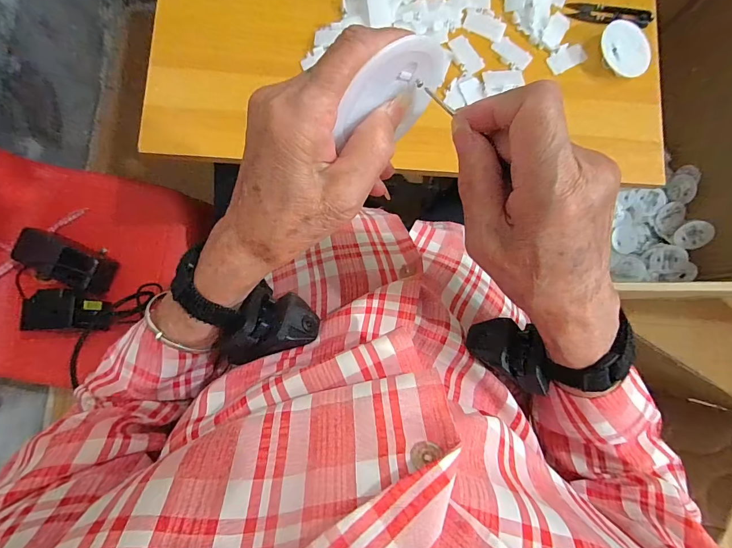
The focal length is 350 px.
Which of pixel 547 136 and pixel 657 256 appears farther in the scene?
pixel 657 256

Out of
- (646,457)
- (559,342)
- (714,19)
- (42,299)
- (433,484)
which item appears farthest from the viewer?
(714,19)

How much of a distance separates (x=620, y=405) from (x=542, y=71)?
1.236 feet

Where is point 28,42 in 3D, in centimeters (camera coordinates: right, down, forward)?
(-67.1, -46.1, 69.8)

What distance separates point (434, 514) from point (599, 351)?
0.133 metres

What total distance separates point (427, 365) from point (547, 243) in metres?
0.125

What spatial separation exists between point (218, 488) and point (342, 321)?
11.5 centimetres

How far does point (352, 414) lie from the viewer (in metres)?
0.170

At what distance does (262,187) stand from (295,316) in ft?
0.294

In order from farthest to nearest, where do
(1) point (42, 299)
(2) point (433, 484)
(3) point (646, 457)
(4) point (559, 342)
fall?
(1) point (42, 299)
(3) point (646, 457)
(4) point (559, 342)
(2) point (433, 484)

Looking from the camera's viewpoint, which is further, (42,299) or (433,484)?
(42,299)

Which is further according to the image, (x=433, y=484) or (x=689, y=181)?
(x=689, y=181)

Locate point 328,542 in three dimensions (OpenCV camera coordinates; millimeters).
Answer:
(-13, 93, 122)

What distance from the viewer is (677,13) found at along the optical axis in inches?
32.02

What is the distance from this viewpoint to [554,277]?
16.8 cm

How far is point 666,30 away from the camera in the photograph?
2.772ft

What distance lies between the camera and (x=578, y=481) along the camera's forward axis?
0.254 metres

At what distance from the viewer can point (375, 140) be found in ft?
0.548

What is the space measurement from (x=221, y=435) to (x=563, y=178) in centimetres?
18.7

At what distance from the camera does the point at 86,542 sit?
120 mm

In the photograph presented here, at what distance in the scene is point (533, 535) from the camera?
14.5cm

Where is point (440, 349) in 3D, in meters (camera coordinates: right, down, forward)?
(0.051, 0.052, 0.242)

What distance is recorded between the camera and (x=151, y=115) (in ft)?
1.266
